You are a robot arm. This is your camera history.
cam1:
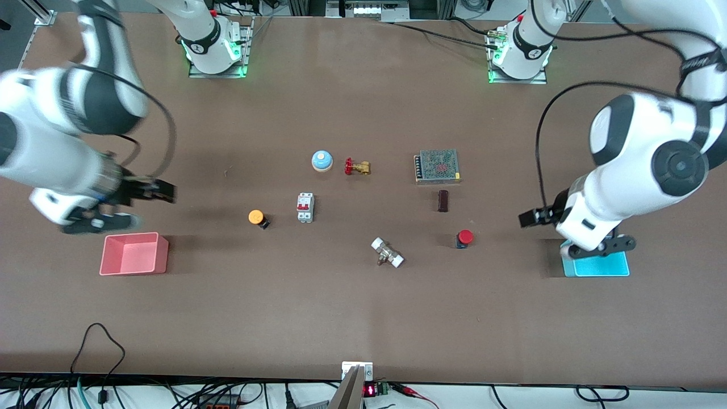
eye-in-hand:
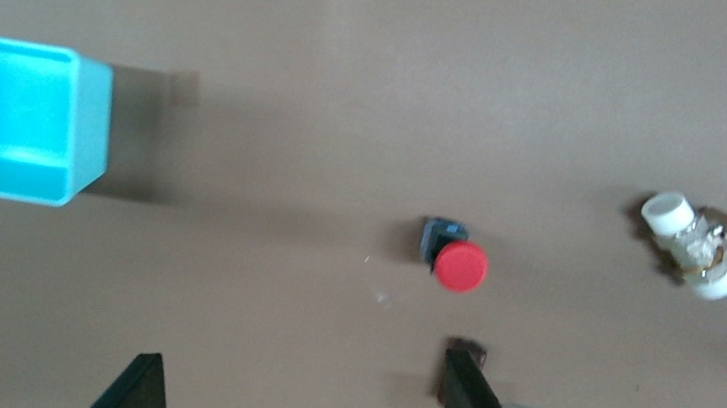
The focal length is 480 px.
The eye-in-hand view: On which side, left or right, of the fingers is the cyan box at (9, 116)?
left

